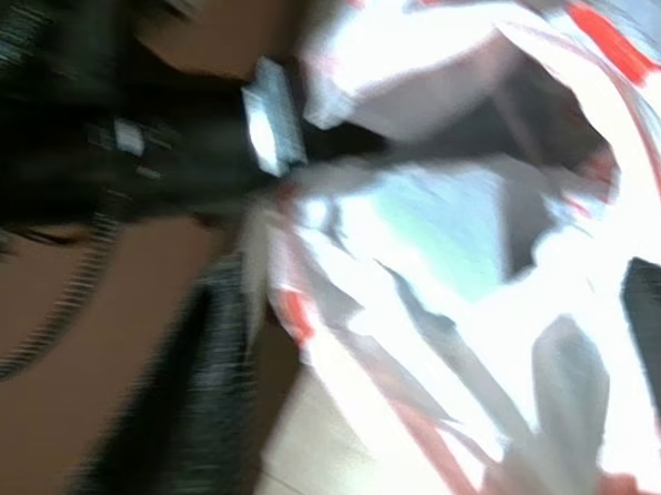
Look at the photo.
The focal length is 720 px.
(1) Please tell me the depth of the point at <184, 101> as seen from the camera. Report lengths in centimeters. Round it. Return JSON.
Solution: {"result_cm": 32}
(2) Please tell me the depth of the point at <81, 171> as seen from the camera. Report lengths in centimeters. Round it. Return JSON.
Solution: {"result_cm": 31}
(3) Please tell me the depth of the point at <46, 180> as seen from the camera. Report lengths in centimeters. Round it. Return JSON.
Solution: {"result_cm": 31}
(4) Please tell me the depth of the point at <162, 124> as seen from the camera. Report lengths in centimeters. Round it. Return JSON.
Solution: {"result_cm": 32}
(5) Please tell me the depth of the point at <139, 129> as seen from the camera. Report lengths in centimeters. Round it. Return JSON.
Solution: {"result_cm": 32}
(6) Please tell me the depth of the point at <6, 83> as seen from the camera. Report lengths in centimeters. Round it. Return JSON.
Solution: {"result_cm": 30}
